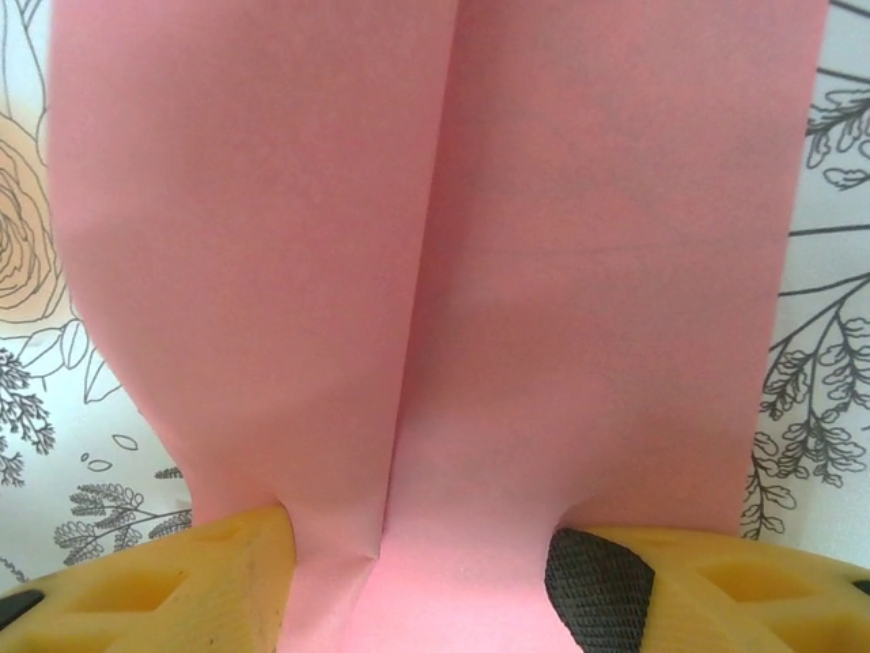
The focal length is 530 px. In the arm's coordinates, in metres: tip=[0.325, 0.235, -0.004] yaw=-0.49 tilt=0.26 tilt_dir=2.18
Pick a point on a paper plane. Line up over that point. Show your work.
Paper plane: at (435, 272)
Going straight down, the gripper lands at: (445, 528)
Gap right in the picture ≈ -0.001 m
Gap up in the picture ≈ 0.047 m
Picture right, in the arm's axes = (cos(yaw), sin(yaw)) = (cos(-0.49), sin(-0.49)) = (0.882, -0.471)
Picture up, in the arm's axes = (-sin(yaw), cos(yaw)) = (0.471, 0.882)
Move = gap right × picture right + gap up × picture up = -0.001 × (0.882, -0.471) + 0.047 × (0.471, 0.882) = (0.021, 0.042) m
New position = tip + move = (0.325, 0.235) + (0.021, 0.042) = (0.346, 0.277) m
Length of the move = √(0.021² + 0.042²) = 0.047 m
Lined up before moving (within 0.02 m)? 0.047 ≥ 0.02, so no
